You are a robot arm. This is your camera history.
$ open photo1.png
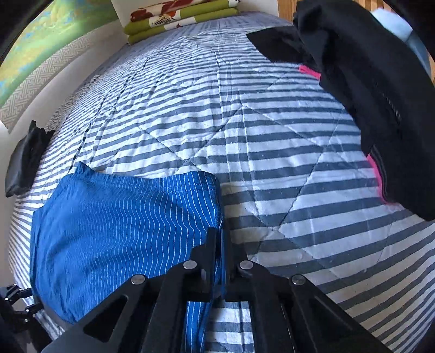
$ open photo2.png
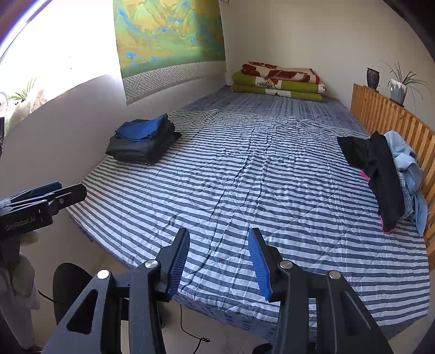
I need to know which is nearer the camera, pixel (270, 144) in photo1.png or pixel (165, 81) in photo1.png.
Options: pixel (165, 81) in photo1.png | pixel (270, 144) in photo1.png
pixel (270, 144) in photo1.png
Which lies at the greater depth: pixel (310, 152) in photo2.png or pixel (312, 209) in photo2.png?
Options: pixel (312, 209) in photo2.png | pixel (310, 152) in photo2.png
pixel (310, 152) in photo2.png
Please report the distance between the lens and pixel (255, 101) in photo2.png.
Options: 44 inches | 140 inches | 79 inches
44 inches
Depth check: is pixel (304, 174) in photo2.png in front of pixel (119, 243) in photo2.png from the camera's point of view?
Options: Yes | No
No
